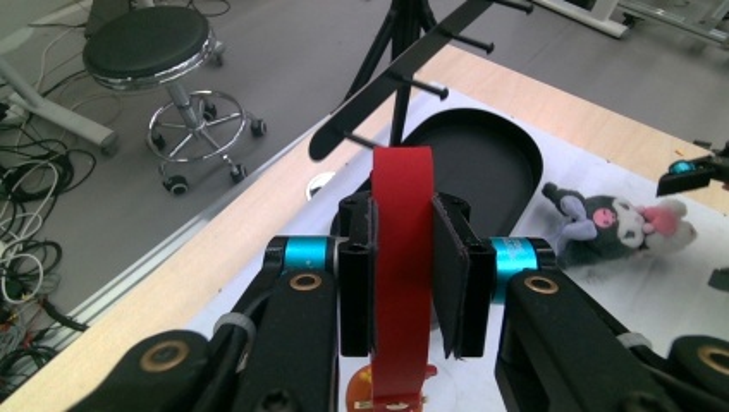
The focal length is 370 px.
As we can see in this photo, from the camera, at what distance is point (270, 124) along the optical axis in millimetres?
1370

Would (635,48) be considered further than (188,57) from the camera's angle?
Yes

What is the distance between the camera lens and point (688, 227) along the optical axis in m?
0.346

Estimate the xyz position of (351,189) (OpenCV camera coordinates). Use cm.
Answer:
(-1.5, -1.9, 43.3)

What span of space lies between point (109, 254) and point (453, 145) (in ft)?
3.554

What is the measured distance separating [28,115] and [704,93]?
258.8 centimetres

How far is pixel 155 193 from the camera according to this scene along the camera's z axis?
1.204 meters

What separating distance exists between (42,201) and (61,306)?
1.297 ft

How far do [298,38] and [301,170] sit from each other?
138.8 cm

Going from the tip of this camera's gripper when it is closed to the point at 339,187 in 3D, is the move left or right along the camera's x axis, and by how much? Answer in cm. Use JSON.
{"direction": "left", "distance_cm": 3.9}

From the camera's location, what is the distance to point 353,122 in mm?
245

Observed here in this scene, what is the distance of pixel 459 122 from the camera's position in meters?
0.479

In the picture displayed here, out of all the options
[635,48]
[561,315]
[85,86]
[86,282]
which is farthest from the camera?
[635,48]

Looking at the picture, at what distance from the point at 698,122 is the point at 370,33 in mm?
1328

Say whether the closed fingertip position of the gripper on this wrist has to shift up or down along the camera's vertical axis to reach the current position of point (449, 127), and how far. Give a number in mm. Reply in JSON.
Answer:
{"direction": "up", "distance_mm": 109}

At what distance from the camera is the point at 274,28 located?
5.575 feet

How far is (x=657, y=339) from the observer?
1.111 ft

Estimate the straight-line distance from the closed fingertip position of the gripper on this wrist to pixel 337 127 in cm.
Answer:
13.8

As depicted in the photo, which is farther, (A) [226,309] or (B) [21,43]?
(B) [21,43]

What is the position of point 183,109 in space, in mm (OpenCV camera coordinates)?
(-541, -290, 1105)

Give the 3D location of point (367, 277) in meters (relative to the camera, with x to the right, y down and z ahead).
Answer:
(0.000, 0.014, 0.074)

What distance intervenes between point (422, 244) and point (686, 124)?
5.750 ft

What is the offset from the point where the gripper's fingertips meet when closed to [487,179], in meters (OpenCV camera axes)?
(0.134, -0.039, 0.324)

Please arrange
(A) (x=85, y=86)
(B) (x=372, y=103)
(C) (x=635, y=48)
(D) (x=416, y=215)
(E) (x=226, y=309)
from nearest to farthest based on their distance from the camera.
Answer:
(D) (x=416, y=215)
(B) (x=372, y=103)
(E) (x=226, y=309)
(A) (x=85, y=86)
(C) (x=635, y=48)

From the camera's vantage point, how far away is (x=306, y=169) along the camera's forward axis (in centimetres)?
47.7

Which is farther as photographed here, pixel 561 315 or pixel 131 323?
pixel 131 323

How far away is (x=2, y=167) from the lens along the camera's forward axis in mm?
1253
